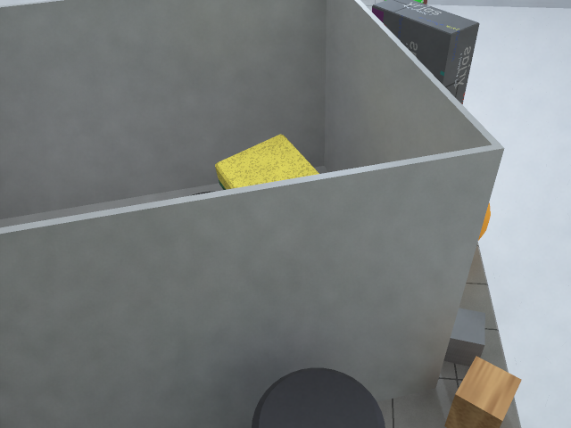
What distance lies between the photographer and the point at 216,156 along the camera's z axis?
0.572m

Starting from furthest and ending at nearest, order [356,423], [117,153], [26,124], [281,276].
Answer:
[117,153]
[26,124]
[281,276]
[356,423]

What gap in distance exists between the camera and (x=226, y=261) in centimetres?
26.0

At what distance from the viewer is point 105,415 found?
324 millimetres

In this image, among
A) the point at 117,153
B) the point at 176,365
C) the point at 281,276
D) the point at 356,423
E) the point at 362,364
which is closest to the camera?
the point at 356,423

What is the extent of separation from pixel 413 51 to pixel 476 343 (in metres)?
0.263

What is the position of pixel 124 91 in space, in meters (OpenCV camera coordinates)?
(-0.155, -0.118, 0.501)

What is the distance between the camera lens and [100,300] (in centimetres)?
25.9

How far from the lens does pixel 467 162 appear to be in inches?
9.98

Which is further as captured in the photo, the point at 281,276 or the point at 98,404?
the point at 98,404

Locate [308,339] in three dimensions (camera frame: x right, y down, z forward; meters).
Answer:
(0.014, 0.077, 0.319)

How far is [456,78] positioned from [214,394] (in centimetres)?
34.3

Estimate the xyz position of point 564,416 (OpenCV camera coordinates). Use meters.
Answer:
(0.666, 0.485, 1.244)

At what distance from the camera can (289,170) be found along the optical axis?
1.358 feet

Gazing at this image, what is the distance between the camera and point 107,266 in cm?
24.5

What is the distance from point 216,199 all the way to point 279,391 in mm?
107

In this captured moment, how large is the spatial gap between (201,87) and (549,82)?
242.1 centimetres

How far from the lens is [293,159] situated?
1.385 feet

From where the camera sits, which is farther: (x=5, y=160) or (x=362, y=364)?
(x=5, y=160)

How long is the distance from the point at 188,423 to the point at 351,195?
0.205m

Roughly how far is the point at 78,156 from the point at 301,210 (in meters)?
0.365

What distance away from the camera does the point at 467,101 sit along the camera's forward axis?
7.782ft
